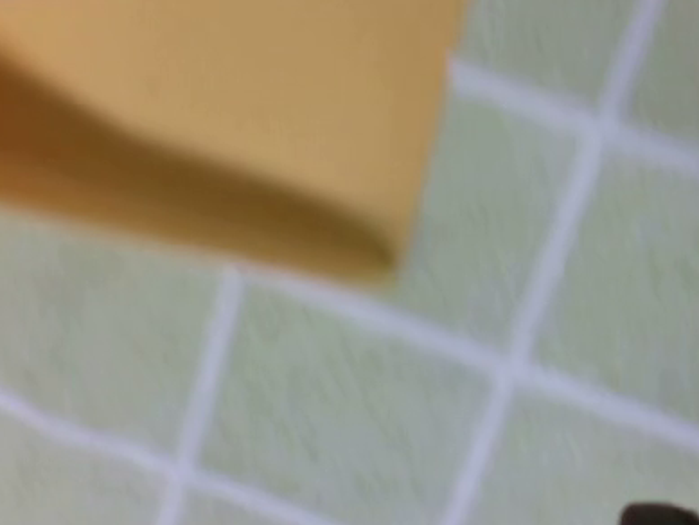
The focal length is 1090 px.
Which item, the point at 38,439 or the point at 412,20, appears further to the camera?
the point at 38,439

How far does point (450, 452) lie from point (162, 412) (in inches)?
2.04

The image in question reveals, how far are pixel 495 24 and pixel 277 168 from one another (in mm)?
41

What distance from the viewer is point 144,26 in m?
0.175

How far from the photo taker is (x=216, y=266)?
0.607 feet

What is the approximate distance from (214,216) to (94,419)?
0.046 meters

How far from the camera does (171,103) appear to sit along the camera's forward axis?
178 millimetres

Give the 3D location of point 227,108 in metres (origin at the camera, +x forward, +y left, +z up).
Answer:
(0.177, 0.020, 0.025)

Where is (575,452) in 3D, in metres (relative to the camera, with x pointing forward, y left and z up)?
(0.183, -0.038, -0.032)

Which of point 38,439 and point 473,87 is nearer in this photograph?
point 473,87

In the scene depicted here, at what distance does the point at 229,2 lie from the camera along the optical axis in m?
0.172

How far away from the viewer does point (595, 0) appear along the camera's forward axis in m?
0.162

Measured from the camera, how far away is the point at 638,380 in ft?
0.582

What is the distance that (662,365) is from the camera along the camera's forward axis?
176 millimetres

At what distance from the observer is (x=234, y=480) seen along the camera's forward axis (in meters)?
0.197

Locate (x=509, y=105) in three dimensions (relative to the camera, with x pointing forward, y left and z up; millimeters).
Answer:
(168, -25, 24)

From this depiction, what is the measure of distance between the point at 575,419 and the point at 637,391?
0.44 inches

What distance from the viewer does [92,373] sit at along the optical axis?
0.196 m

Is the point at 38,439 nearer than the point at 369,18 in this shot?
No
